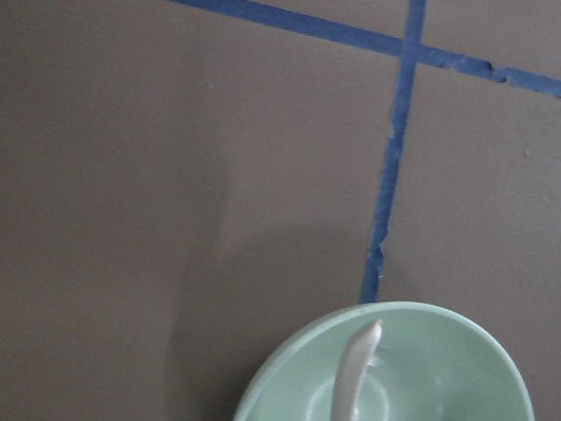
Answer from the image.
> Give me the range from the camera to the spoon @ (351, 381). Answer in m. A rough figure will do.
0.18
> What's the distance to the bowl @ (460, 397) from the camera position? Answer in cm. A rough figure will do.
24
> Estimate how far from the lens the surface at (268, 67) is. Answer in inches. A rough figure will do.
9
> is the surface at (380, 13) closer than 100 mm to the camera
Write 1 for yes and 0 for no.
0
